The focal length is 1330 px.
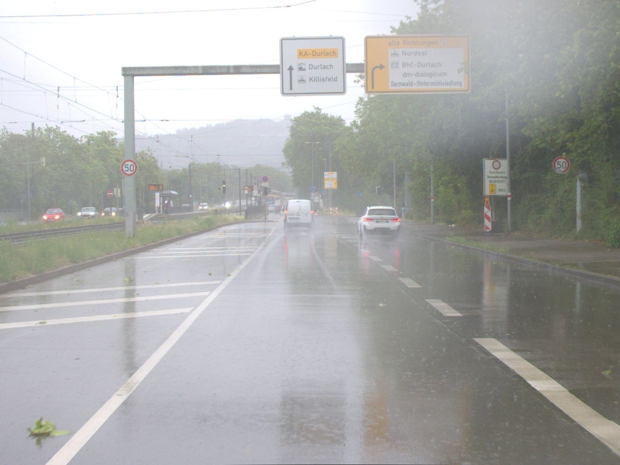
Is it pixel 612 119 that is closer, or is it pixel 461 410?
pixel 612 119

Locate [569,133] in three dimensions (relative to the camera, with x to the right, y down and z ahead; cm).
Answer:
(991, -374, 5063)

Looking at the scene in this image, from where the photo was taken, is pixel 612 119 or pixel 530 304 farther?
pixel 530 304

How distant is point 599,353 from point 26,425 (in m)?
38.8

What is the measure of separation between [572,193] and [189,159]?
1427cm

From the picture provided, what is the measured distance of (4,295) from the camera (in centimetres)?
2096

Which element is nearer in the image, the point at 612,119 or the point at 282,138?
the point at 612,119

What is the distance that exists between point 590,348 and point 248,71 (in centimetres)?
1526

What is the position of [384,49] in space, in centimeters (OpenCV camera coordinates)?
(259, -625, 4568)

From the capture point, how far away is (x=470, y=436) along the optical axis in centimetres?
4604

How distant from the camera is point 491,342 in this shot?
56.6 meters

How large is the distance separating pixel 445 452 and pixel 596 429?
37633 millimetres

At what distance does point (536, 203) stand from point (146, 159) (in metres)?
18.6

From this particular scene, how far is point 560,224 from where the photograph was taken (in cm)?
5099

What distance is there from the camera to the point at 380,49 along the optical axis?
45.7 meters

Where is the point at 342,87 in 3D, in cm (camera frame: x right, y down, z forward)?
(111, -497, 4579)

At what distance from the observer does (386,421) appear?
4605 centimetres

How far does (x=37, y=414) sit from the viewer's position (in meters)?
9.53

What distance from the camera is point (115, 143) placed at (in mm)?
46189

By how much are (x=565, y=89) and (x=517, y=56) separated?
6.94 feet

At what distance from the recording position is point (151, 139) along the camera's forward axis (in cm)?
4604
